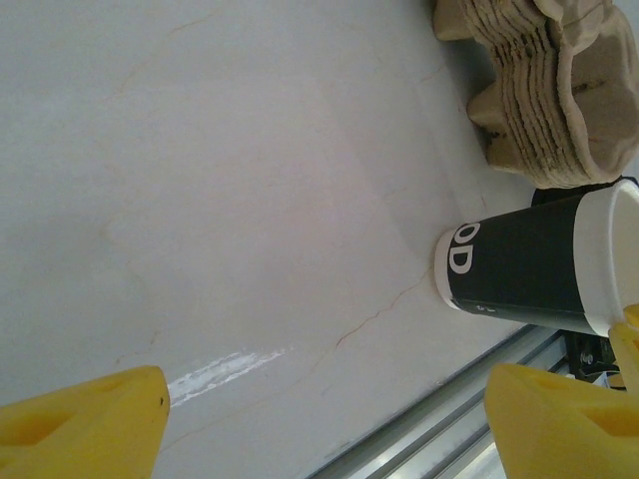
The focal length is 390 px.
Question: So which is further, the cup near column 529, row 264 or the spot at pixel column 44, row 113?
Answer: The cup near column 529, row 264

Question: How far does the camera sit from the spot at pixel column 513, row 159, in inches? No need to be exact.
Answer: About 11 inches

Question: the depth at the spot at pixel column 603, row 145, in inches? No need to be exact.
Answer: About 11 inches

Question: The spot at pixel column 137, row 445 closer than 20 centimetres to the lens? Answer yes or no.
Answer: Yes

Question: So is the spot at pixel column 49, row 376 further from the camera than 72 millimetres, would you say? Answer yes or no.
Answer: Yes

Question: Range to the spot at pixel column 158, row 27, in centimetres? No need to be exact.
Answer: About 18 centimetres

